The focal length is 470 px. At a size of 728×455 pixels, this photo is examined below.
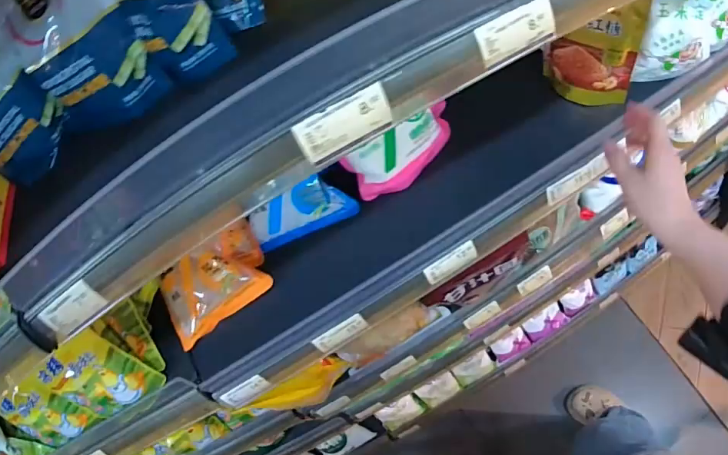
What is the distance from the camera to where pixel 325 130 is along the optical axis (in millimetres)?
313

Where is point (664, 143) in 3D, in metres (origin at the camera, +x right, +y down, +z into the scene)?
(0.273, -0.075, 0.365)

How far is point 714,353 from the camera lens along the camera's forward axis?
1.055 ft

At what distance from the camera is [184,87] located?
0.355 m

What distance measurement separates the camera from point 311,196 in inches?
22.24

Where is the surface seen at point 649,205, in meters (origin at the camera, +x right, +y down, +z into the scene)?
(0.247, -0.016, 0.359)

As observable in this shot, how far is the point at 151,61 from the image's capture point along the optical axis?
0.340 meters

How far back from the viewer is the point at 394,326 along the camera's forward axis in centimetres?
73.8

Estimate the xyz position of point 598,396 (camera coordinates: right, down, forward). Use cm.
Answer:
(67.0, 52.8, 123.2)

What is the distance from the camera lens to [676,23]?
439 millimetres

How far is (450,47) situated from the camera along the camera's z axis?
304mm

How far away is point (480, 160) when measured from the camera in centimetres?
58.2
